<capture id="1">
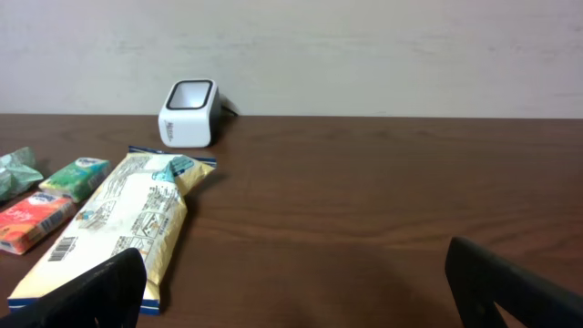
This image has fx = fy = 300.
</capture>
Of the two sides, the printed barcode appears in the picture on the left.
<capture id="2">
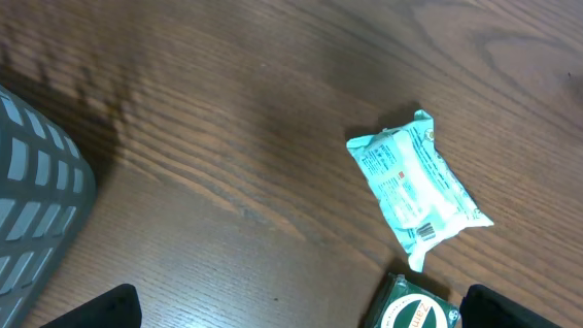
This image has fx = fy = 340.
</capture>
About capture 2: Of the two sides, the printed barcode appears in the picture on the right.
